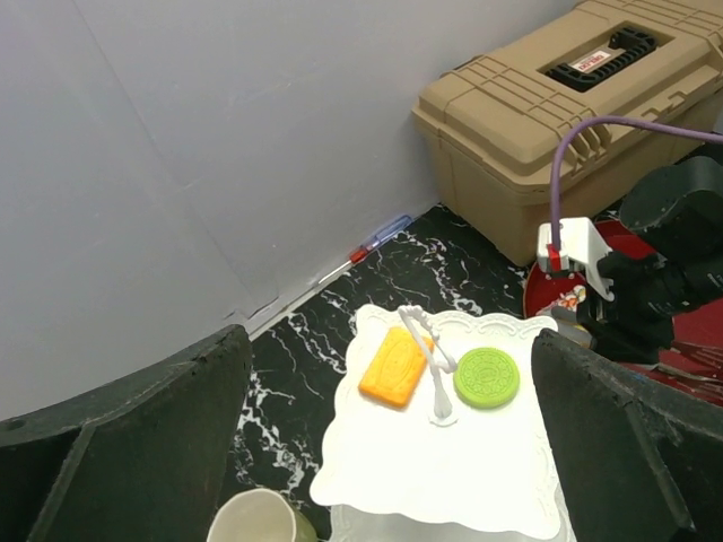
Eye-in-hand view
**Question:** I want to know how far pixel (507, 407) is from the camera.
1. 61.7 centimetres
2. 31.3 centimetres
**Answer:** 2

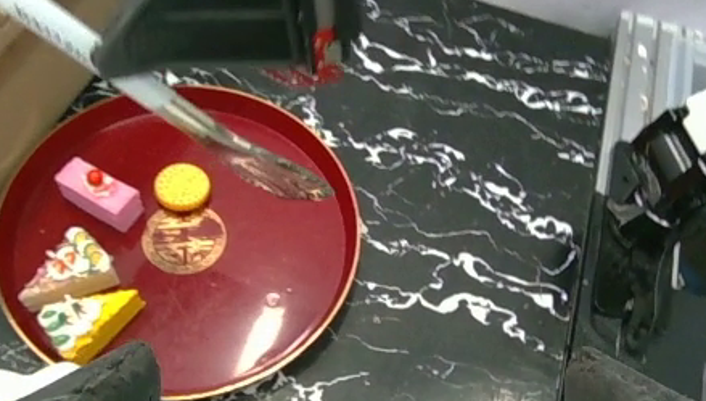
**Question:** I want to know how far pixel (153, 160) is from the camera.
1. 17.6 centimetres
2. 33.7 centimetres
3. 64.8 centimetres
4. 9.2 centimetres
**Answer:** 3

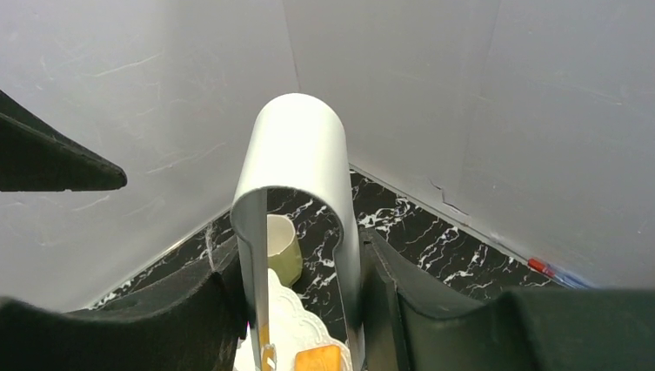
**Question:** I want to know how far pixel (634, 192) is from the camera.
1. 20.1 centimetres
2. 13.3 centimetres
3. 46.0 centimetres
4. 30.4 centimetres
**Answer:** 3

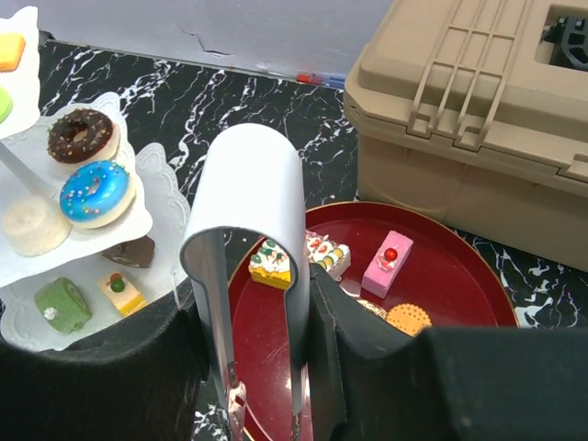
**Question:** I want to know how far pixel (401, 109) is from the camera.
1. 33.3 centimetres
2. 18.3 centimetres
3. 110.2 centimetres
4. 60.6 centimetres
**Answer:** 1

